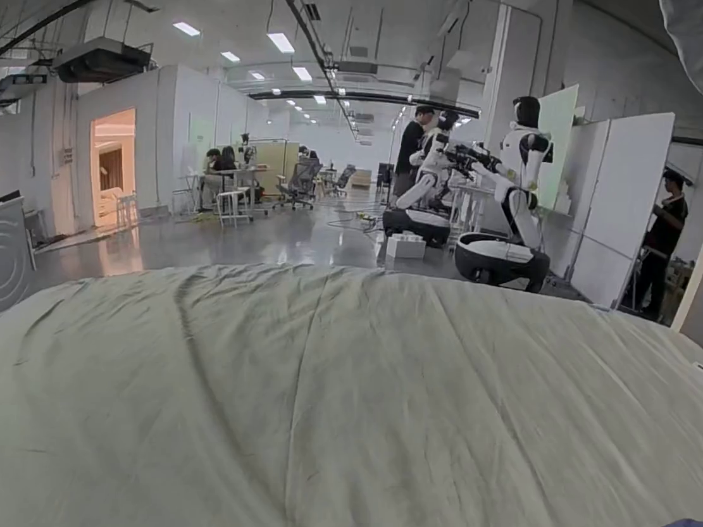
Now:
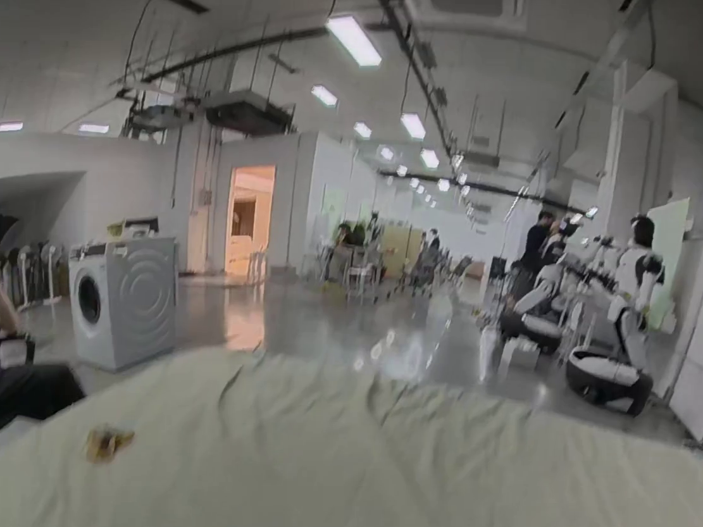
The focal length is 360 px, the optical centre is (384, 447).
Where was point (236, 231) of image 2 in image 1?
[106, 185]
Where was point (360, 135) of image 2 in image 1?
[228, 62]
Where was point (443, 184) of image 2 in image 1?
[320, 98]
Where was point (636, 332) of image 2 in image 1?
[527, 212]
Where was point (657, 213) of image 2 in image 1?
[545, 98]
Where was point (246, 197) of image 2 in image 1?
[110, 147]
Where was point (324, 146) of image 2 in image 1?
[186, 77]
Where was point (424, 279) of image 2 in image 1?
[303, 193]
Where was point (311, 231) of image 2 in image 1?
[179, 164]
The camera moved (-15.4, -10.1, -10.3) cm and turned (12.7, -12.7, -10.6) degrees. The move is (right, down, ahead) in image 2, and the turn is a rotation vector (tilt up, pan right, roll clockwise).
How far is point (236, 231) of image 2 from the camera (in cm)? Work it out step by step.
Same point in image 1: (106, 185)
Lens distortion: too large to triangulate
Estimated depth ≈ 597.3 cm
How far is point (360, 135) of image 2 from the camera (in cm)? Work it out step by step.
Same point in image 1: (228, 62)
Lens distortion: too large to triangulate
Estimated depth ≈ 538.4 cm
